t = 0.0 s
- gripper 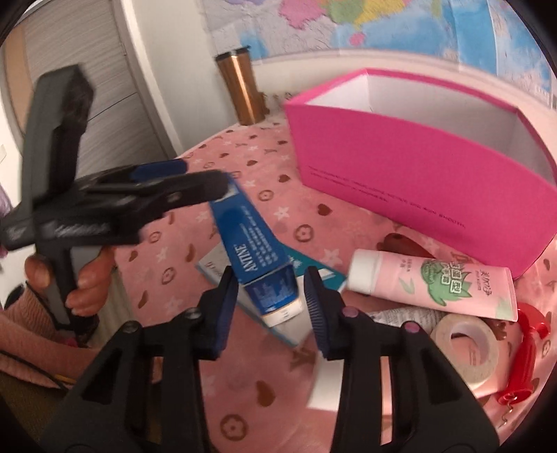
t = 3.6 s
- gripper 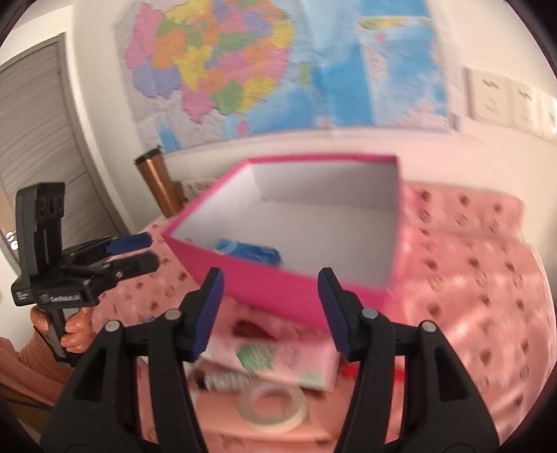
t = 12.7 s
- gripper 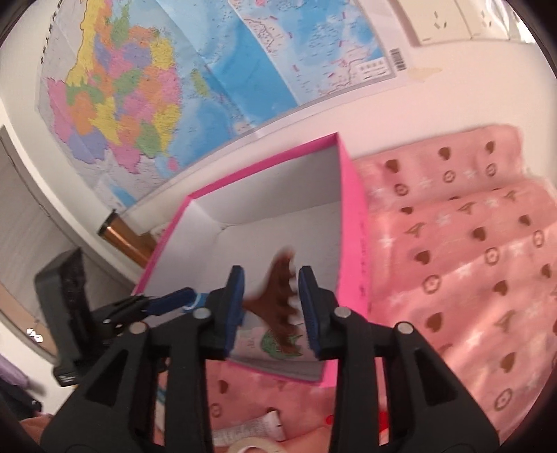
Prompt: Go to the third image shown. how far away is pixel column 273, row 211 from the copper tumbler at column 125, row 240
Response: About 40.8 cm apart.

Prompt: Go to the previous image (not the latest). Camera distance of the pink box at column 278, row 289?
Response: Roughly 19.2 cm.

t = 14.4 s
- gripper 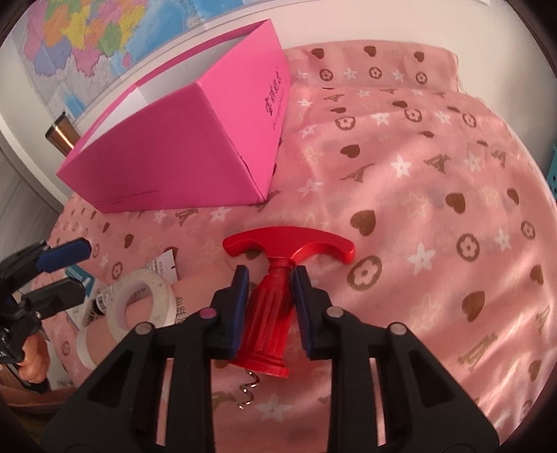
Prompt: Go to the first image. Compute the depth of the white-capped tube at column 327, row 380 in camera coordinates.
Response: That's 8.8 cm.

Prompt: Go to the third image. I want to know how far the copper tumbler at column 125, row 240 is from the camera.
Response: It's about 46.8 cm away.

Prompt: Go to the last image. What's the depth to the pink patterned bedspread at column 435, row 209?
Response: It's 11.5 cm away.

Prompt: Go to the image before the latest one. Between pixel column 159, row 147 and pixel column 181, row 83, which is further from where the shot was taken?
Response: Pixel column 159, row 147, I'd say.

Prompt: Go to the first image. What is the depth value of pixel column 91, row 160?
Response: The camera is 91.9 cm from pixel column 91, row 160.

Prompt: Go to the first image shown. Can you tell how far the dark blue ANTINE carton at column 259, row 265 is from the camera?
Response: Depth: 9.7 cm.

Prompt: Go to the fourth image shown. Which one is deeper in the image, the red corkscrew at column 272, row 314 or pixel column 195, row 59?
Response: Pixel column 195, row 59, by depth.

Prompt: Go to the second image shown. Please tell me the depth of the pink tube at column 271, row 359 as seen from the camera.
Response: Approximately 16.8 cm.

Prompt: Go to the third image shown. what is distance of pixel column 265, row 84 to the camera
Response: That's 23.6 cm.

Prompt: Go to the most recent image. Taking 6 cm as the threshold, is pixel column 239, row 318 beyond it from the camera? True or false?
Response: True

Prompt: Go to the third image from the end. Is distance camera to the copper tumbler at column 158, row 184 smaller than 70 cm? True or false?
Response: True

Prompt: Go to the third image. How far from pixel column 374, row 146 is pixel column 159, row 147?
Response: approx 37.5 cm

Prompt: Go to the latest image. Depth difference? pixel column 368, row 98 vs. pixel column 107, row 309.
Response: 10.1 cm more distance.

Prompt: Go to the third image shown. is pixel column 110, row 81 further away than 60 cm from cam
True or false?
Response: False

